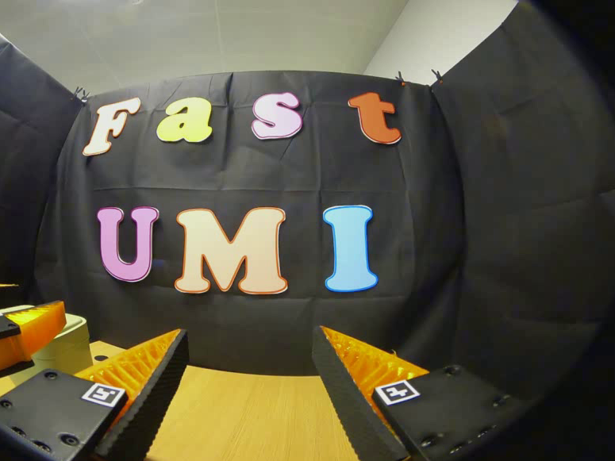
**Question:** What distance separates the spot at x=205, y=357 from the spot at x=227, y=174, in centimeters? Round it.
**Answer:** 20

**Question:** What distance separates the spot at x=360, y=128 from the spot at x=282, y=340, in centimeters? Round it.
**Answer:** 24

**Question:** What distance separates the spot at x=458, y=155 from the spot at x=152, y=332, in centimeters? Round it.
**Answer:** 38

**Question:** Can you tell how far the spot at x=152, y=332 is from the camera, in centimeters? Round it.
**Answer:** 20

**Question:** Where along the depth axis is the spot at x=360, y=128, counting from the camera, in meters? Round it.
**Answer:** 0.23

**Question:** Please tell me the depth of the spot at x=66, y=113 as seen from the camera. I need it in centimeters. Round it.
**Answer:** 19

